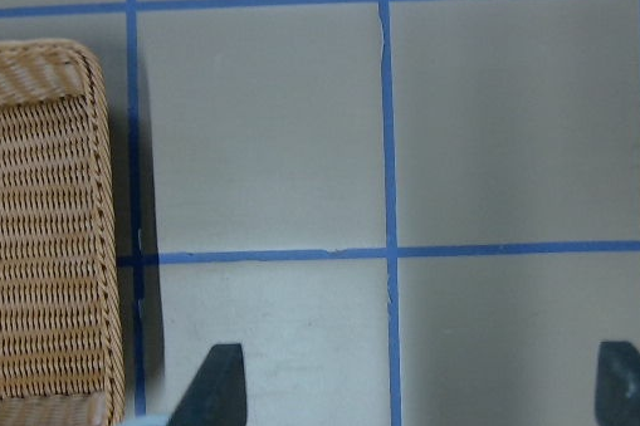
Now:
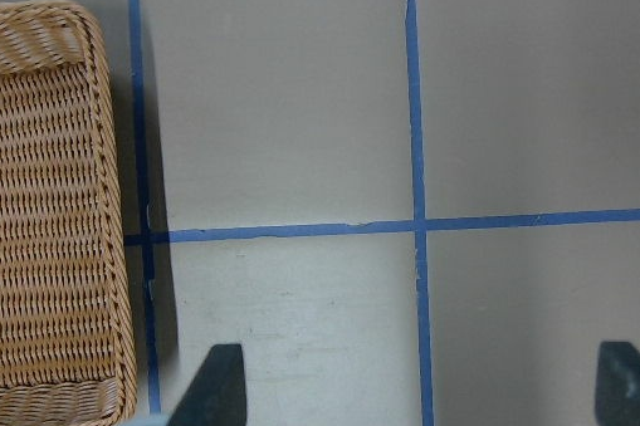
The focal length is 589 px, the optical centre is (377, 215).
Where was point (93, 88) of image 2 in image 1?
[92, 121]
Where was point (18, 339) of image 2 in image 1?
[13, 354]
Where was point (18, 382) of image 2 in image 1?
[12, 394]
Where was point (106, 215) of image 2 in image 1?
[100, 238]
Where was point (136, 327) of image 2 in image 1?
[125, 344]
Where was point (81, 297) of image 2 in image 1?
[74, 314]
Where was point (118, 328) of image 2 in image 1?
[109, 344]
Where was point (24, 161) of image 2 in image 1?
[26, 185]
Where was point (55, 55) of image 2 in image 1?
[58, 88]
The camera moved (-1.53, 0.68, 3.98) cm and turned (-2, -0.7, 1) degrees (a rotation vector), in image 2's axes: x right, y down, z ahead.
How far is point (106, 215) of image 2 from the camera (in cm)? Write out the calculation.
Match in image 1: (100, 238)
Lens distortion: small
Corrected for the turn = (100, 238) rotated by (2, 0.7, -1) degrees = (109, 222)
Shift in y = 222 − 215 = 7 px, too small to triangulate
Depth by eye ≈ 45.5 cm
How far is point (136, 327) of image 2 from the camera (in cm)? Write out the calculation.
Match in image 1: (125, 344)
Lens distortion: small
Corrected for the turn = (125, 344) rotated by (2, 0.7, -1) degrees = (137, 326)
Shift in x = 137 − 136 = 1 px, too small to triangulate
Depth by eye ≈ 50.9 cm
